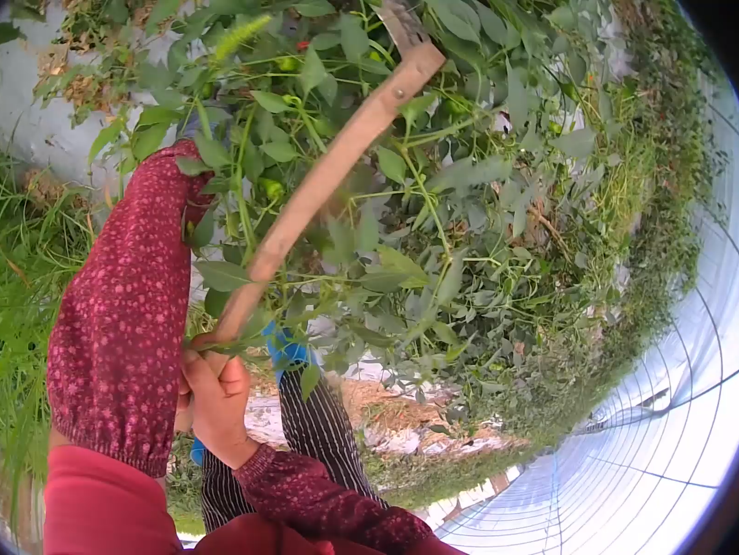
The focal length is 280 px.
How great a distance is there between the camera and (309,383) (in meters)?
0.34

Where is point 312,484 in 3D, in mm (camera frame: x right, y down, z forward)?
(-54, 219, 236)

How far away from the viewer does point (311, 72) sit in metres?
0.17

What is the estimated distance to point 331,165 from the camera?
7.92 inches

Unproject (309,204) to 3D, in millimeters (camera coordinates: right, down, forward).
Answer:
(-45, -55, 207)

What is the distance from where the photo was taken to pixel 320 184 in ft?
0.67

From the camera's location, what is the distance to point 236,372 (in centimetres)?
22.7

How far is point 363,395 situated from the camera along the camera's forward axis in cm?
109.3

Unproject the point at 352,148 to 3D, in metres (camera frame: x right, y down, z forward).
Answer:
(-0.011, -0.098, 0.201)

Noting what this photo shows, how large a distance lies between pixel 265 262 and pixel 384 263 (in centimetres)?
11.5

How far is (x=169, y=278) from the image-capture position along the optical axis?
0.17 meters

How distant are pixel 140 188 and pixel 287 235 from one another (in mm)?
134

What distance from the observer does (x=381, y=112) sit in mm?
195

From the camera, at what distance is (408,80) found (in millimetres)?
187
